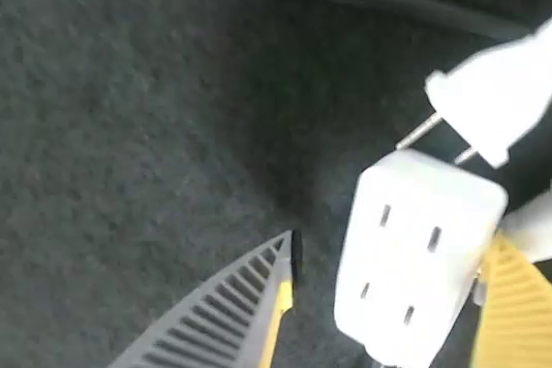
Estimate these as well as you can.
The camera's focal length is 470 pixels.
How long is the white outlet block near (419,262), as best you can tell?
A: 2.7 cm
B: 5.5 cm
B
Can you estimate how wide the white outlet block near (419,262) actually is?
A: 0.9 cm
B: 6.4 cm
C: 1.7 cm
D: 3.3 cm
D
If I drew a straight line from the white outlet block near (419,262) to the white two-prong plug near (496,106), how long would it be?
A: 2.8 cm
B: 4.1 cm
B
